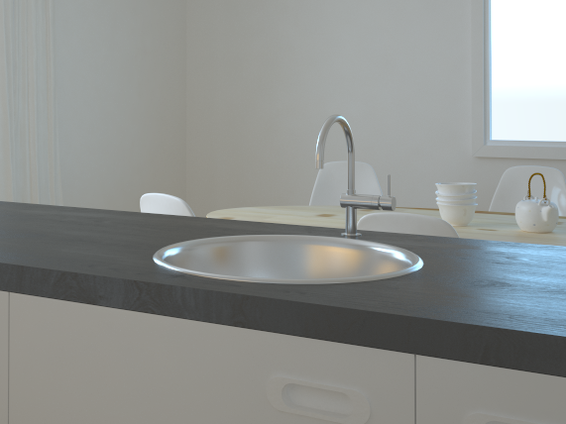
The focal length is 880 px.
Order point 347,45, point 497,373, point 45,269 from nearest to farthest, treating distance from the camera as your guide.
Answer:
point 497,373
point 45,269
point 347,45

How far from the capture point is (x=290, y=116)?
17.8 feet

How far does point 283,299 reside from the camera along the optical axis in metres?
1.07

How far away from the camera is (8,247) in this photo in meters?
1.41

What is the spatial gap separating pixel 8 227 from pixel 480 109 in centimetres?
367

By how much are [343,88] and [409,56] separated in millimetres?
444

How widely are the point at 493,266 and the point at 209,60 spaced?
14.9 ft

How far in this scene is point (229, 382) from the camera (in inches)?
44.0

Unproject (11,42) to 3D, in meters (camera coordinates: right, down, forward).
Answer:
(-1.32, -0.82, 4.11)

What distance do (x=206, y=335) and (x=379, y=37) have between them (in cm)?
423

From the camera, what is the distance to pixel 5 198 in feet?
13.5

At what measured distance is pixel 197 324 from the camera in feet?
3.70

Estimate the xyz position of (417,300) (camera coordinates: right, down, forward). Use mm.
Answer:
(157, 102, 1082)

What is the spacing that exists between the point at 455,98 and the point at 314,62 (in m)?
0.88

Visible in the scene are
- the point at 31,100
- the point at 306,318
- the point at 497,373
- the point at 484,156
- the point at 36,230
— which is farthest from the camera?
the point at 484,156

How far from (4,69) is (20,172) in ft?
1.74

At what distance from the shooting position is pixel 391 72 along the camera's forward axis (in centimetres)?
513

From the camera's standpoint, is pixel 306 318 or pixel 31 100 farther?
pixel 31 100

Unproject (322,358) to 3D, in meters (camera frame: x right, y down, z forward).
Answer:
(0.04, 0.17, 1.06)

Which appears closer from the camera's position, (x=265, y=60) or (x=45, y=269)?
(x=45, y=269)

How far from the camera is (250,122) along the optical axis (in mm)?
5565

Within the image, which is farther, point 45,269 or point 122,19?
point 122,19

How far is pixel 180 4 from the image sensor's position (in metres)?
5.62
